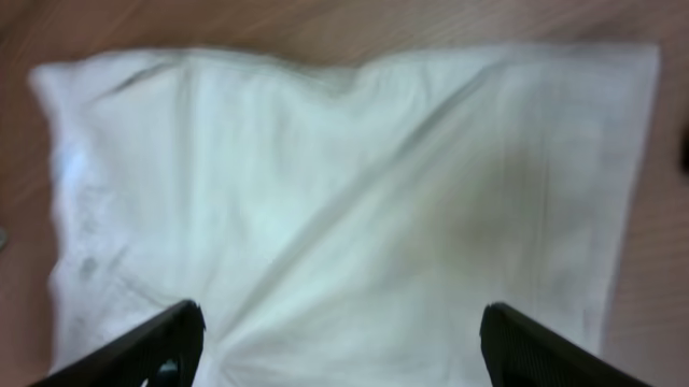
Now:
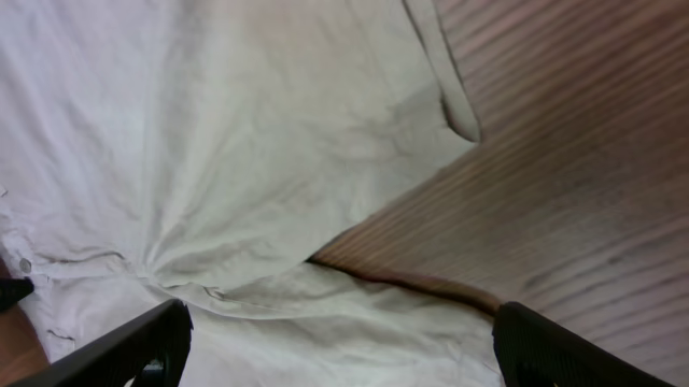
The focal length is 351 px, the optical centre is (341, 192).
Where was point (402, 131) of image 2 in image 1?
[552, 297]
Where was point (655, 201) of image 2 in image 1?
out of view
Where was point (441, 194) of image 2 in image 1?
hidden
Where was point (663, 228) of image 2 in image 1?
out of view
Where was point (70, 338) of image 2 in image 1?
hidden
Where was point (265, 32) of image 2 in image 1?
[443, 175]
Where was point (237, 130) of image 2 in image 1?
[382, 245]
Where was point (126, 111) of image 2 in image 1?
[265, 191]
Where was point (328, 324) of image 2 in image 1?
out of view
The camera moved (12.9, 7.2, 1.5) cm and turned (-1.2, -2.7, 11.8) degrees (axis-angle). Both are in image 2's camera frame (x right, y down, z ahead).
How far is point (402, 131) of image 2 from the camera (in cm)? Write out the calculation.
Match in image 1: (552, 297)
Lens distortion: small
With the camera's turn undone = (552, 297) rotated by (1.2, 2.7, -11.8) degrees = (591, 244)
Shift in x = 591 - 402 = 189 px
Pixels from centre = 591 - 341 = 250 px
Depth = (focal length * move right - pixels from centre * move ahead) / shift = (351 * 12.9 - 250 * 1.5) / 189 = (4527.9 - 375) / 189 = 4152.9 / 189 = 22.0 cm
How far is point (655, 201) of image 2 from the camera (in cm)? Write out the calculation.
Match in image 1: out of view, so can't triangulate
Depth ≈ 18.0 cm
